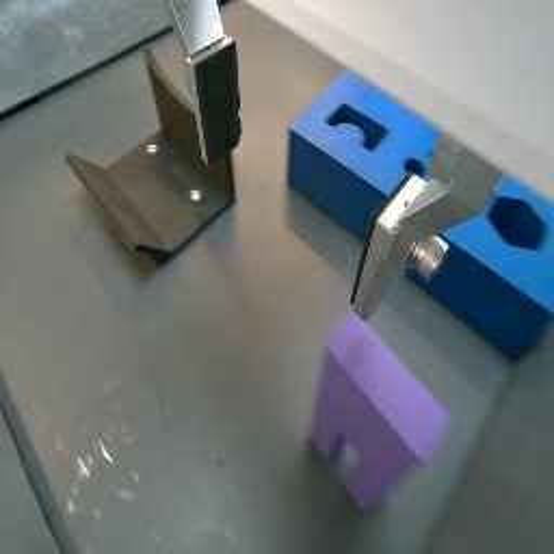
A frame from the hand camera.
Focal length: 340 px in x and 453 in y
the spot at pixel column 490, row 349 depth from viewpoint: 0.26 metres
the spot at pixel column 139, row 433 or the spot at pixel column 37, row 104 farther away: the spot at pixel column 37, row 104
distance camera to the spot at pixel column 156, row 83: 0.33 metres
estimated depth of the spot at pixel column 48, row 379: 0.25 metres
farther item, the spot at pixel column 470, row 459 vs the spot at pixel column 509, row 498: the spot at pixel column 470, row 459
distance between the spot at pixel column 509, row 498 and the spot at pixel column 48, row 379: 0.31 metres
